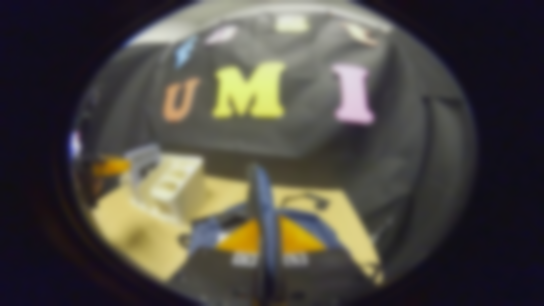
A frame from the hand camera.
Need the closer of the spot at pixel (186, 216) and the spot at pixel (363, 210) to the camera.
The spot at pixel (186, 216)
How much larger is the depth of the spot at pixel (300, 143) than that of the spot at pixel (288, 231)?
Around 44.6 centimetres
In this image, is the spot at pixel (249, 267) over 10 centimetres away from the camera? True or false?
False
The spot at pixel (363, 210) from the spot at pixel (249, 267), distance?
Around 71.6 centimetres
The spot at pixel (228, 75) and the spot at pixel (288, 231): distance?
Around 74.6 centimetres
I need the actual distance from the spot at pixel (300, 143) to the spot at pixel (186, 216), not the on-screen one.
Around 51.4 centimetres
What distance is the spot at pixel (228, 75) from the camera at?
Around 54.0 centimetres
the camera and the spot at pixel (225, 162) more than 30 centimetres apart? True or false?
True
